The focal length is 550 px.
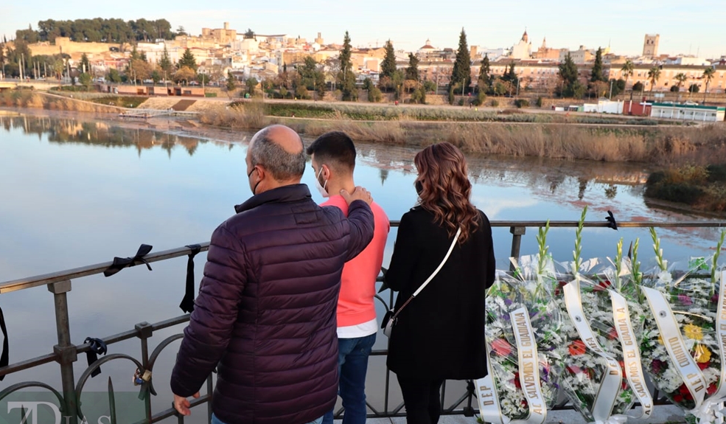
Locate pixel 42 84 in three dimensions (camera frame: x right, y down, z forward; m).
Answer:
(-43.77, -17.41, 76.59)

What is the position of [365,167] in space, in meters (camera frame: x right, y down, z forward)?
(0.09, -1.85, 22.77)

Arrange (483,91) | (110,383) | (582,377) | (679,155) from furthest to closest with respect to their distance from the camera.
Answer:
(483,91) > (679,155) > (582,377) > (110,383)

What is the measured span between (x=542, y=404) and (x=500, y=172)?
21101mm

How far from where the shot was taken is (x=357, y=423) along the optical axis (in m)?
2.18

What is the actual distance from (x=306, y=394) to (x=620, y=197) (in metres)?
19.0

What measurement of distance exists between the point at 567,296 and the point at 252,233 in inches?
61.5

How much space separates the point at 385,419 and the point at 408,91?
55.6m

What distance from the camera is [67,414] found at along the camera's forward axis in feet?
6.39

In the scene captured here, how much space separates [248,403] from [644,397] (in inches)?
67.6

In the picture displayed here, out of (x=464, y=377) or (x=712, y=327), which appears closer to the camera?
(x=464, y=377)

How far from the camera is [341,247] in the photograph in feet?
5.09

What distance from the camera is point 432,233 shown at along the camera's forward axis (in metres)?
1.90

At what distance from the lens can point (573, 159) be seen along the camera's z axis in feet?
81.3

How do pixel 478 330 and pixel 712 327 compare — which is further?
pixel 712 327

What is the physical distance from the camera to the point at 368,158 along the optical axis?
24.9 metres

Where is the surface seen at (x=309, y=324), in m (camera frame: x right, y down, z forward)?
(-0.14, 0.31, 1.52)

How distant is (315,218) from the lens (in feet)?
4.88

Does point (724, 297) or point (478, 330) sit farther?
point (724, 297)

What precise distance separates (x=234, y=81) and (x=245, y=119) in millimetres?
34037

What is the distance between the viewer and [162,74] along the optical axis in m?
73.7

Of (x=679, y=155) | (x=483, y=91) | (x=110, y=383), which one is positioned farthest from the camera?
(x=483, y=91)

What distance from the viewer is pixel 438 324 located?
1.99 m
